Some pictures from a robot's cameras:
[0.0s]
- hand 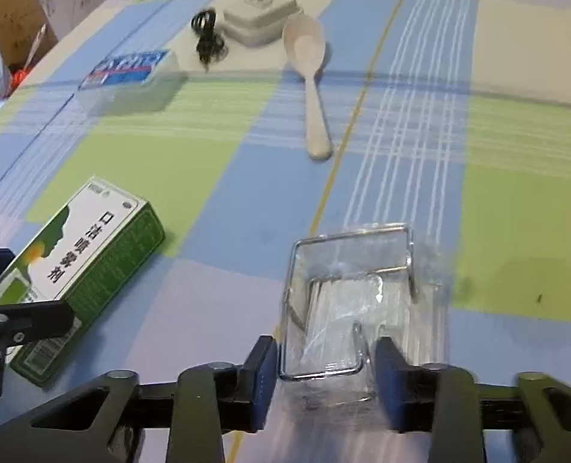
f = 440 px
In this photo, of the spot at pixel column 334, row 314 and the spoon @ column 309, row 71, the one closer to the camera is the spot at pixel column 334, row 314.
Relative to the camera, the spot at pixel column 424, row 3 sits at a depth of 0.382 metres.
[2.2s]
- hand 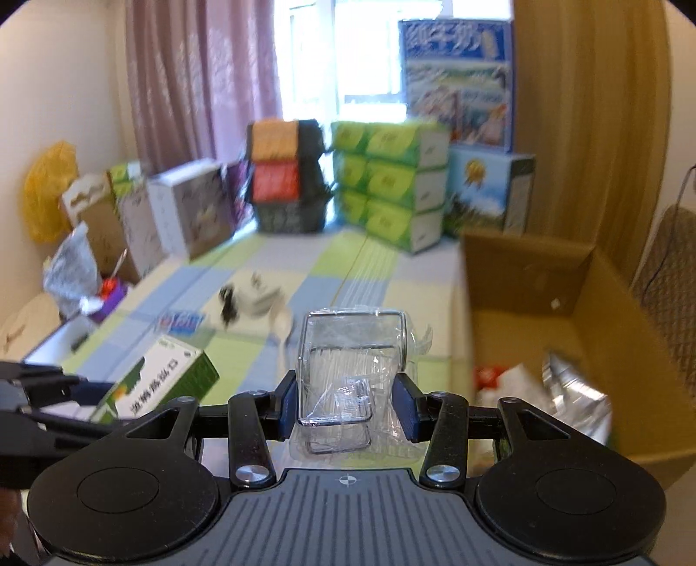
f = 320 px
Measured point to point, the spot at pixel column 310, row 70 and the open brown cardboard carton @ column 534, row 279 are 1.578 metres apart.
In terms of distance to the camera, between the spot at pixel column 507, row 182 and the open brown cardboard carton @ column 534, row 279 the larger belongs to the spot at pixel column 507, row 182.
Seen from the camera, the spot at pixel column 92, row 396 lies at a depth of 0.179 metres.
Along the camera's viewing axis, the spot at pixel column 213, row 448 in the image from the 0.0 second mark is 0.065 metres out.
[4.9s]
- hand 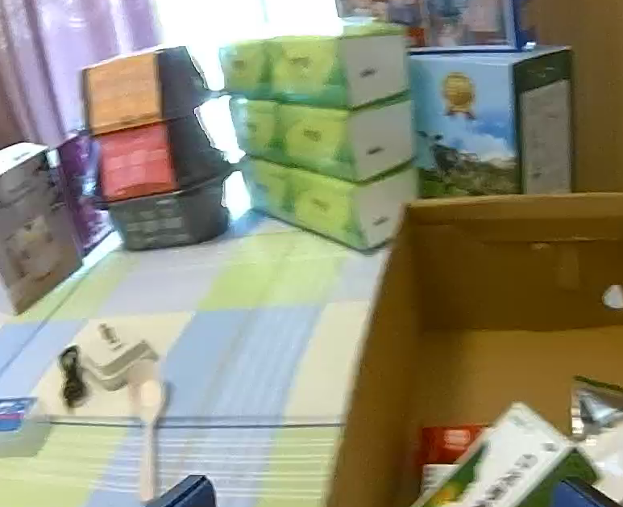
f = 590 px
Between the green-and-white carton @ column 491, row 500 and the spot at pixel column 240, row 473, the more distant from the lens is the spot at pixel column 240, row 473.
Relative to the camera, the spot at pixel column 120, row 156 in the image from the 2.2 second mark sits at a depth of 1.631 metres.
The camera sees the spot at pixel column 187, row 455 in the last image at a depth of 0.460 metres.
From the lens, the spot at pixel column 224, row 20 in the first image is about 0.415 metres away.
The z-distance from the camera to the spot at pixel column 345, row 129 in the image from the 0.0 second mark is 0.286 metres.
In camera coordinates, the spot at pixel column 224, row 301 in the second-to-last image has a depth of 0.517 metres.
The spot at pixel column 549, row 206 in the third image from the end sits 0.218 metres from the camera.
